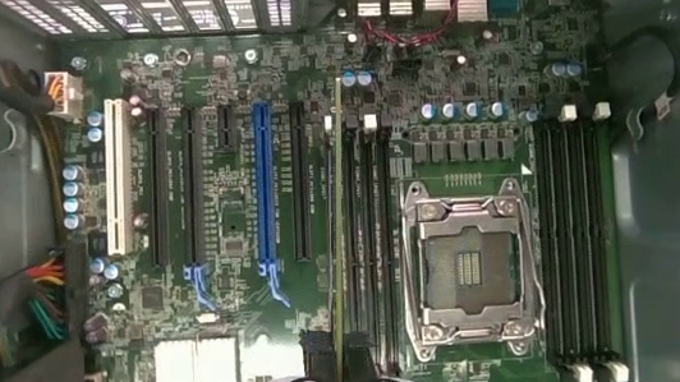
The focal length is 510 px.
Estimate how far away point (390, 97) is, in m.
0.298
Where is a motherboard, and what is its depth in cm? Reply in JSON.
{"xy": [479, 265], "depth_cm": 29.2}
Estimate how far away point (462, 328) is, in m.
0.289
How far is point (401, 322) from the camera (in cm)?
29.0
